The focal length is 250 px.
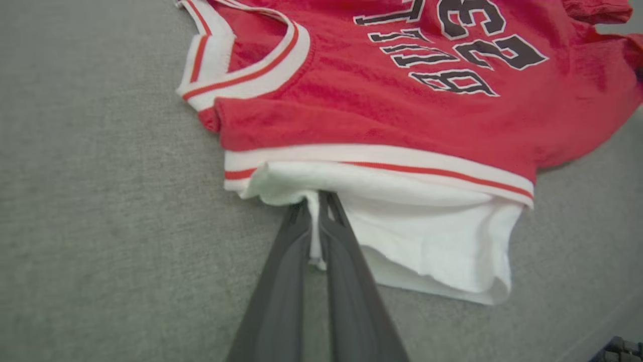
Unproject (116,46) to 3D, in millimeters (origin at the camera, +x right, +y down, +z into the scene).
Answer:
(-138, -86, 161)

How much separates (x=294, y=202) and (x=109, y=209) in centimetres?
8.0

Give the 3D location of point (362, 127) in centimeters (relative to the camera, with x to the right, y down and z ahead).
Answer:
(2.3, -2.4, 12.8)

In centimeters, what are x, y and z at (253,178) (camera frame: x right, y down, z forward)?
(-2.6, 0.2, 9.8)

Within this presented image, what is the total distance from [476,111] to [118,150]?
0.706ft

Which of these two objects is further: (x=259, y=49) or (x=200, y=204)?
(x=259, y=49)

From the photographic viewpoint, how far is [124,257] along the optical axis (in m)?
0.10

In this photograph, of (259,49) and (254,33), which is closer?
(259,49)

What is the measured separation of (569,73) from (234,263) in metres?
0.32

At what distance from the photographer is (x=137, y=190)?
108 mm

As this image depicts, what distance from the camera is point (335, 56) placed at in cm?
17.1

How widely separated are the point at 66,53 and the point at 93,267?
151mm

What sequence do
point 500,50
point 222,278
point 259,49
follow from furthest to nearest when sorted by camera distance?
point 500,50 > point 259,49 > point 222,278

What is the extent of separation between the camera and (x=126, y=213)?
0.10 meters

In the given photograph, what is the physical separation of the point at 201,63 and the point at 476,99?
0.612 feet

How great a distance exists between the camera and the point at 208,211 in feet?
0.37

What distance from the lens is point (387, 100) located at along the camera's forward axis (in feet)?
0.50

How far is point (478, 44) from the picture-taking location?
0.22 metres

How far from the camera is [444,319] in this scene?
106 mm

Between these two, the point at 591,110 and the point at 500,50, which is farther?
the point at 500,50

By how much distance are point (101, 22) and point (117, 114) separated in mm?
115

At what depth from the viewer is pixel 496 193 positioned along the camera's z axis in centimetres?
12.3

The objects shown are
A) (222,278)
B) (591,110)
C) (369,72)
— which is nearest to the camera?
(222,278)
